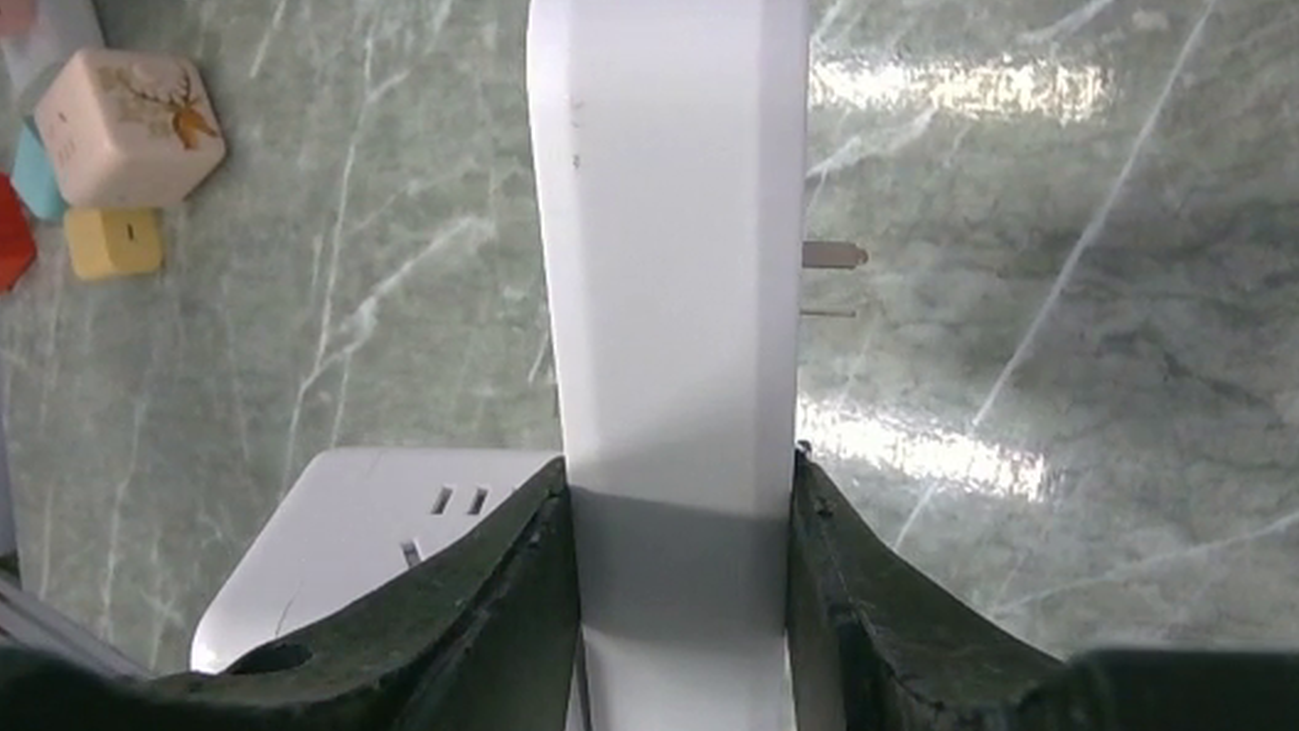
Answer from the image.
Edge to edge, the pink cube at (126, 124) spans 0.081 m.
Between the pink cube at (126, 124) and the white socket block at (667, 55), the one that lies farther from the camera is the pink cube.
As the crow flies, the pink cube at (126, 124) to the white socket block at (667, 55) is 0.432 m.
